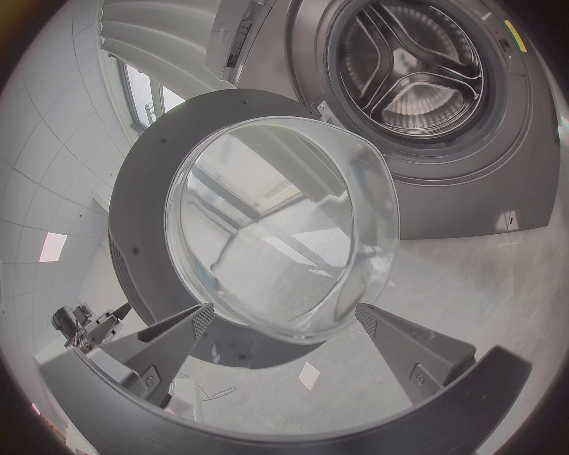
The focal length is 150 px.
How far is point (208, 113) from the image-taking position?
16.6cm

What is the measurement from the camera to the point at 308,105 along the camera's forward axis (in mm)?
273

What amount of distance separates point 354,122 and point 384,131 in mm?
92

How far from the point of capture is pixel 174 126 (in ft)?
0.479

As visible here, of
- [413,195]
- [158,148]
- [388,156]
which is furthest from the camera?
[413,195]

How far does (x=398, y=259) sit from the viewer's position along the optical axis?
1.554ft

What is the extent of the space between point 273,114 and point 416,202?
39.8cm

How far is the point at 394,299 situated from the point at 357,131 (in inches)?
19.52

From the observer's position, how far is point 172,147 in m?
0.145

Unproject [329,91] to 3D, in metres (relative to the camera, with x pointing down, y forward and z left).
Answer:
(-0.259, 0.226, -0.085)

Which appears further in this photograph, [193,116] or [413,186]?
[413,186]

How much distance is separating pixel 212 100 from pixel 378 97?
0.532 metres

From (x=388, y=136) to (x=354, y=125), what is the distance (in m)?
0.094

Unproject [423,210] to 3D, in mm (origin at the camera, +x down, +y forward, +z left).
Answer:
(-45, 330, -378)

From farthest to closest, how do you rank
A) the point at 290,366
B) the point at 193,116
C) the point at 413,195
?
the point at 290,366 > the point at 413,195 > the point at 193,116

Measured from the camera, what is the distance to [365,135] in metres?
0.263

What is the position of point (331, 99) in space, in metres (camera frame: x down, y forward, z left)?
(-0.251, 0.239, -0.092)

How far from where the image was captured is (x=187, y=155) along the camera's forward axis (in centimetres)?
15.2

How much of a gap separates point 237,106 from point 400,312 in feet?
2.075

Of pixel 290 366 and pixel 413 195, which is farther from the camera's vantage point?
pixel 290 366

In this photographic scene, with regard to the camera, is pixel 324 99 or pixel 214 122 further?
pixel 324 99

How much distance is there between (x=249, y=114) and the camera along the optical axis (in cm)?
19.3

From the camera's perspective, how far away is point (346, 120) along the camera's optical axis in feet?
0.842
